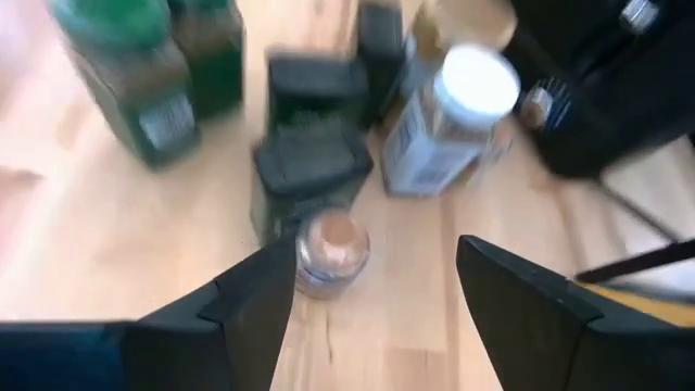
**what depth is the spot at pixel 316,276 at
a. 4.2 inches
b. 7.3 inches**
b

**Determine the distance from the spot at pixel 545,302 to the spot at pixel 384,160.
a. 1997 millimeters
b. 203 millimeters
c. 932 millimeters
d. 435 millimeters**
b

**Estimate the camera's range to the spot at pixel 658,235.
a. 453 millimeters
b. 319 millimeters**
b

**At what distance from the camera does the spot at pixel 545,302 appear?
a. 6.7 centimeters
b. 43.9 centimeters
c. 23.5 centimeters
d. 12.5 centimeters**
a

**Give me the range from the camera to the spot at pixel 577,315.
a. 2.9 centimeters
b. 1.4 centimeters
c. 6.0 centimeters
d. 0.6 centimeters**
c

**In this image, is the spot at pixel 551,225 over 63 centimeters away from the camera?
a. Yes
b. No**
b

